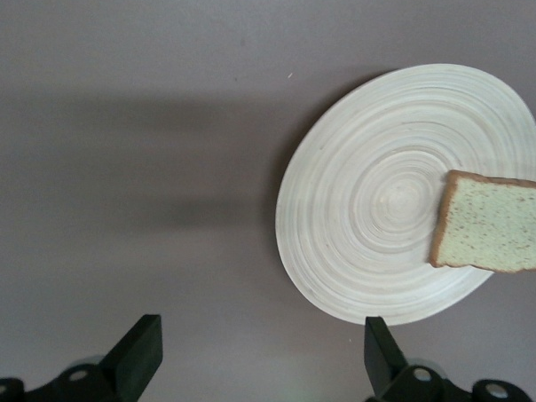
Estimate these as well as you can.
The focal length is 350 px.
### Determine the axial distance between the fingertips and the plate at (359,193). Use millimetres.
~212 mm

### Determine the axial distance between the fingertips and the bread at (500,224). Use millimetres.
~216 mm

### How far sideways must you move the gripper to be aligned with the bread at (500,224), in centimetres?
24.6 cm to the right

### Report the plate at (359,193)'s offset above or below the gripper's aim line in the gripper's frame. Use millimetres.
43 mm up

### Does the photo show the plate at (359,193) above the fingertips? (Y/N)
Y

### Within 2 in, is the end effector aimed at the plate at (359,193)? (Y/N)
N

